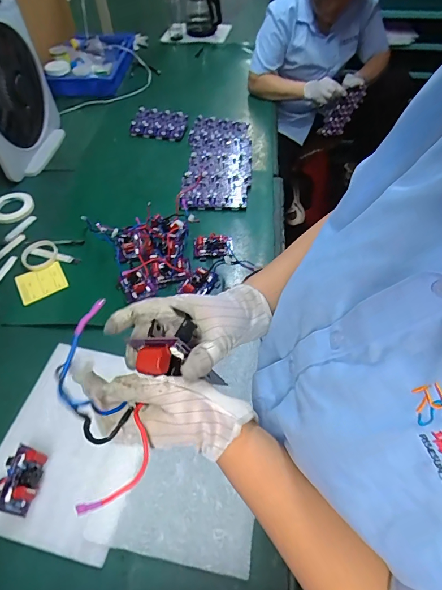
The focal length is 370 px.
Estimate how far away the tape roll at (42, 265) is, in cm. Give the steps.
Opposite edges: (21, 255), (57, 255)
Physical span ≈ 9.4 cm
Span in the image = 57 - 21 = 36 px
Depth = focal length * physical span / span in the image = 370 * 9.4 / 36 = 96.6 cm
